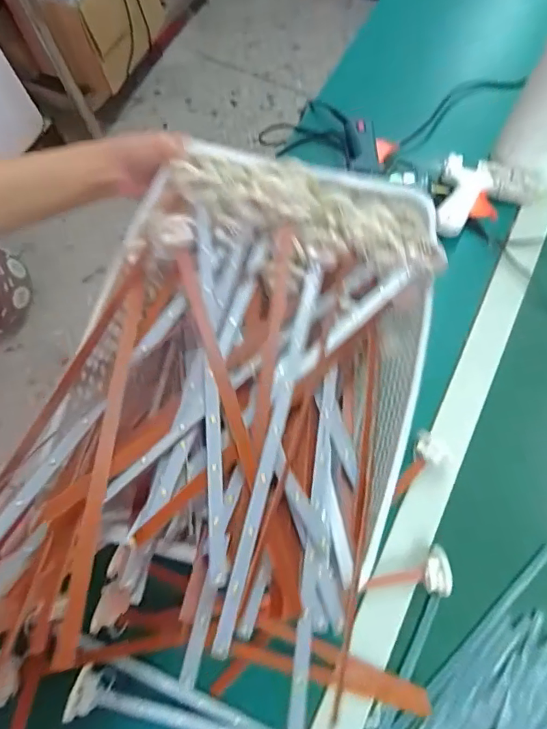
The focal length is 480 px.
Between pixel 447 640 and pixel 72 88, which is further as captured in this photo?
pixel 72 88

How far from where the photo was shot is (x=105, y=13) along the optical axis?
3.918ft

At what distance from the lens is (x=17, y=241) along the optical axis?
135.1cm

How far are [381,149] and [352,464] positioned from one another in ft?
1.323

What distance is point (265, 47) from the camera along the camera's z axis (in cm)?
160.6

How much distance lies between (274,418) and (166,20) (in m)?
1.659

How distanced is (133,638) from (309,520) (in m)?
0.214

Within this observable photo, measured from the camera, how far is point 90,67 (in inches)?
50.92

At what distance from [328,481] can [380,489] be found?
0.128ft

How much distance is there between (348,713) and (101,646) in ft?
0.706

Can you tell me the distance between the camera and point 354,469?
0.377 meters

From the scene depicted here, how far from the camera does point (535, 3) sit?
2.173 feet

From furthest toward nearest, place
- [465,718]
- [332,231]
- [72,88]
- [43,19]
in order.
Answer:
[72,88]
[43,19]
[465,718]
[332,231]

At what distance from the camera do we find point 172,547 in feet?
1.149

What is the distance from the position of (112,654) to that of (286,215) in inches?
15.36

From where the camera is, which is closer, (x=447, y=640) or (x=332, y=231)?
(x=332, y=231)

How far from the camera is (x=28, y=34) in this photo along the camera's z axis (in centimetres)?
121.2

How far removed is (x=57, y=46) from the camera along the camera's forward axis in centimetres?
124.1

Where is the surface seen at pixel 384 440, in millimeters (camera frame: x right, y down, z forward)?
(88, 59, 383)

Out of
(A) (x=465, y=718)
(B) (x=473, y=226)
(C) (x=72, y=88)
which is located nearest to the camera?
(A) (x=465, y=718)

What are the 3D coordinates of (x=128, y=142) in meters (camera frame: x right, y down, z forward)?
(-0.131, -0.202, 0.429)

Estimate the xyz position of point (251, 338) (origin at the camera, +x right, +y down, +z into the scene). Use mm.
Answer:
(-17, -21, 380)

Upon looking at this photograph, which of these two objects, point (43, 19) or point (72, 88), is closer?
point (43, 19)
